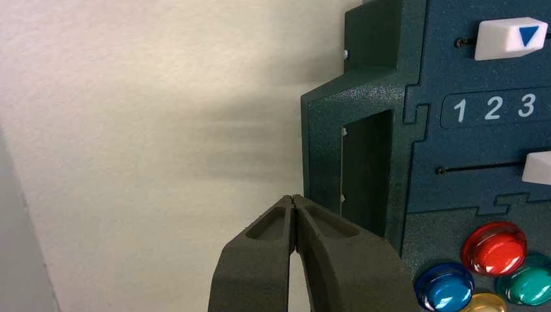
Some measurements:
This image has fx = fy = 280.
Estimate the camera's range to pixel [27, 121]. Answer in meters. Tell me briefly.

The estimated depth of pixel [27, 121] from the camera is 0.202 meters.

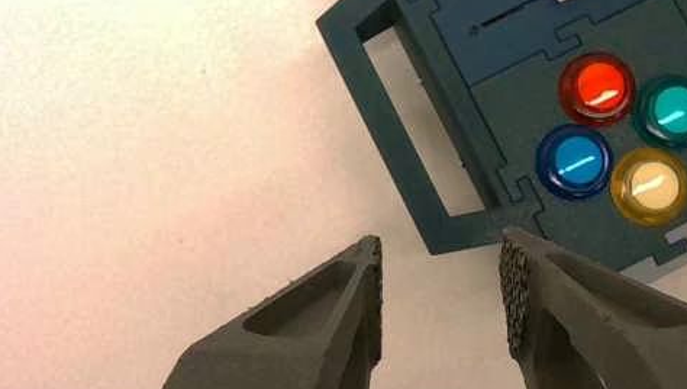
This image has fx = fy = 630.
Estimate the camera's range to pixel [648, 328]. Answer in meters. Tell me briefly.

The estimated depth of pixel [648, 328] from the camera is 0.086 meters.

